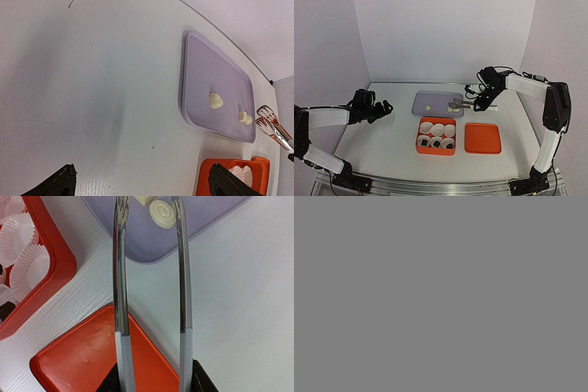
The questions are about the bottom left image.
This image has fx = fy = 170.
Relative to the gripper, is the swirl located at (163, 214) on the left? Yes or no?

No

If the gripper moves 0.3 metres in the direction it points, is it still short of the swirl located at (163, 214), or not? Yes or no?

No

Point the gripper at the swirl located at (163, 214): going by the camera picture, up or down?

Up, in the image.

